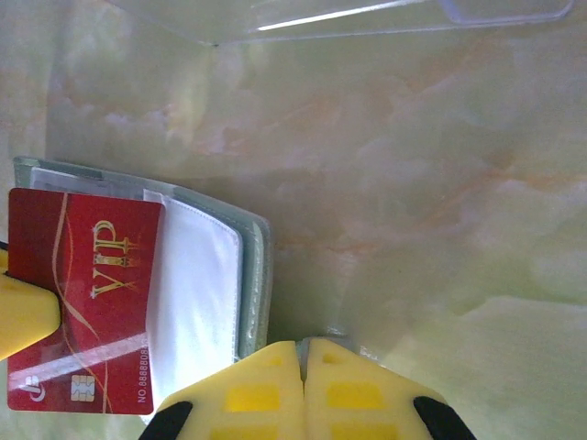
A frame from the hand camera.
**From the wrist camera's view, which side of the red credit card seen at [83, 302] faces toward the gripper: right or left?**
right

**To back off from the red credit card seen at [83, 302], should the gripper head left or right in the camera's view?**
right

